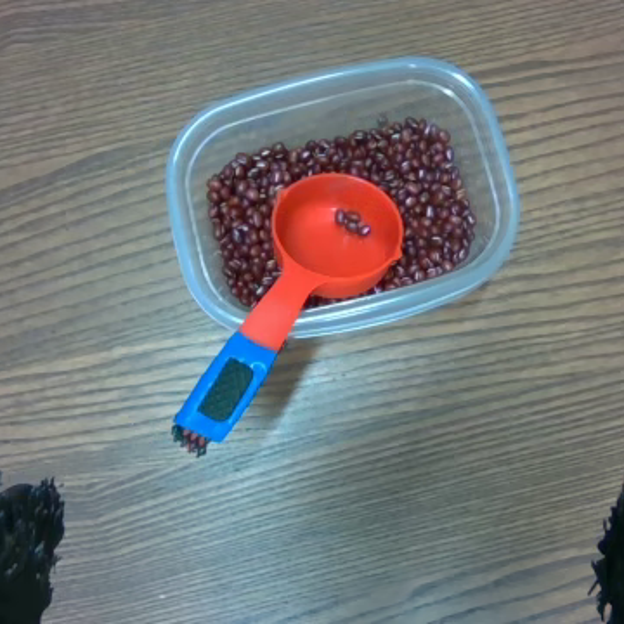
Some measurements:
how far to strafe and how far to raise or lower to aim at the bowl at (333, 103)
A: 0.004 meters to the left and 0.048 meters up B: 0.004 meters to the left and 0.048 meters down
A
Could you work out how far sideways the hand has to go to line up with the scoop in m?
0.004 meters to the left.
How far ahead, along the approach direction, is the bowl at (333, 103) from the gripper fingers?
A: 0.324 meters B: 0.225 meters
B
